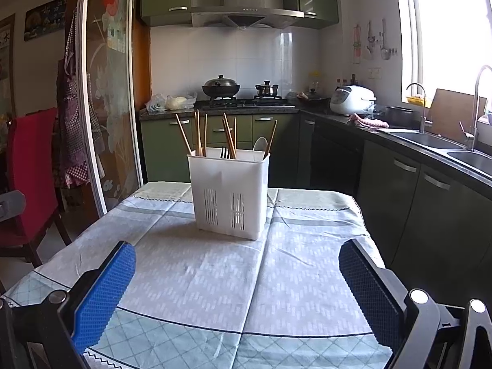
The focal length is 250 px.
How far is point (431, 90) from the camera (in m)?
1.231
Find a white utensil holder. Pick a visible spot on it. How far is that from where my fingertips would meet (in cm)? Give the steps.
Where the fingertips would meet: at (236, 244), depth ≈ 12.9 cm
White utensil holder: at (230, 190), depth ≈ 44.4 cm
Forward = object depth - fingertip depth = 44.4 - 12.9 = 31.5 cm
Right of the fingertips ≈ -0.7 cm
Down from the fingertips ≈ -1.0 cm
Total distance = sqrt(forward^2 + right^2 + down^2) = sqrt(31.5^2 + (-0.7)^2 + (-1.0)^2) = 31.5 cm
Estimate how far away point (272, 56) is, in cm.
228.6
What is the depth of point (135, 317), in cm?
28.8
